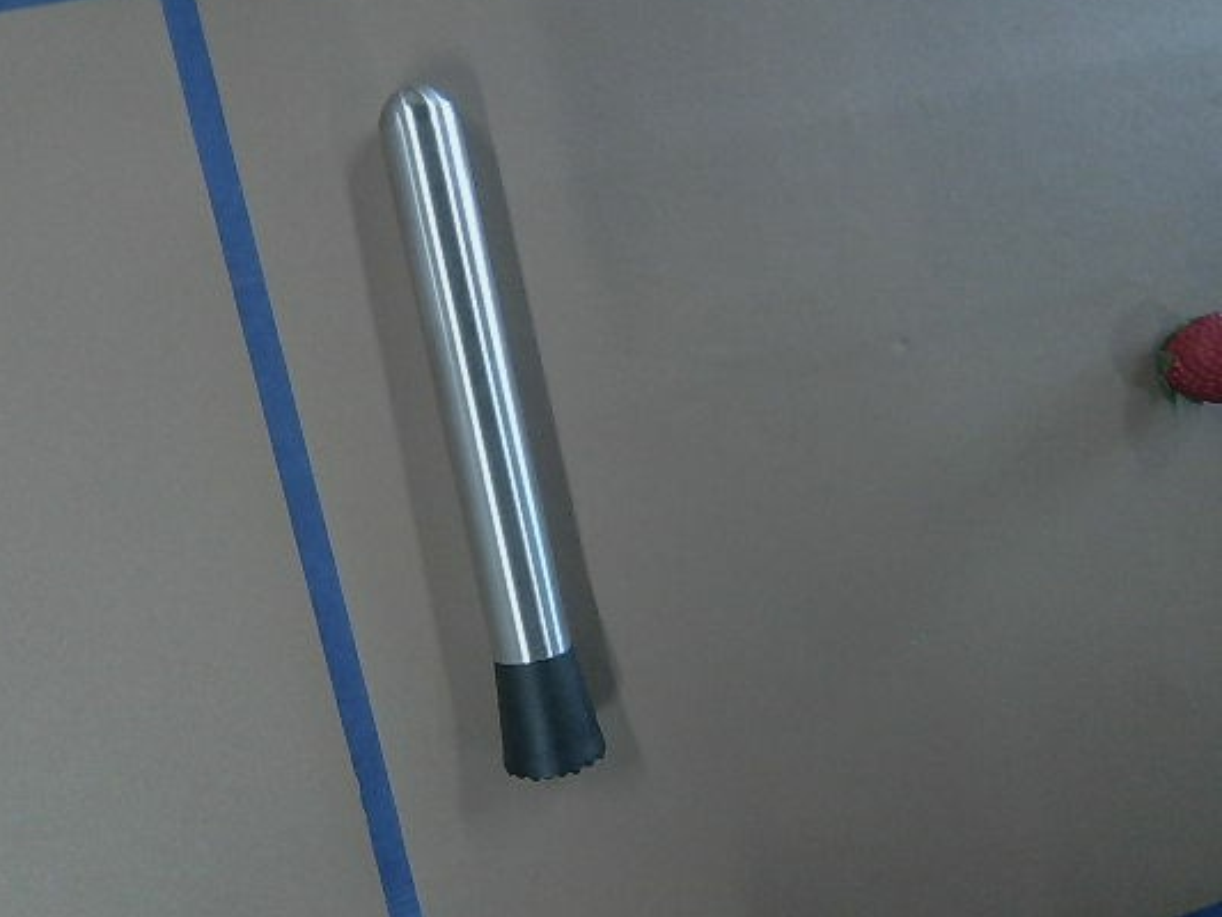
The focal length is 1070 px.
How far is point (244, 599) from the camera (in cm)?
32.5
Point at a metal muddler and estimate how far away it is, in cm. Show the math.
Pixel: (546, 716)
Endpoints: (424, 88), (558, 774)
Size in the image = sqrt((558 - 424)**2 + (774 - 88)**2) = 699 px
Actual size ~ 20.6 cm
Distance from the camera = focal length * actual size / size in the image = 1070 * 20.6 / 699 = 31.5 cm
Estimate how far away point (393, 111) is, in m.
0.312
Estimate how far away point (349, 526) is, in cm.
32.9
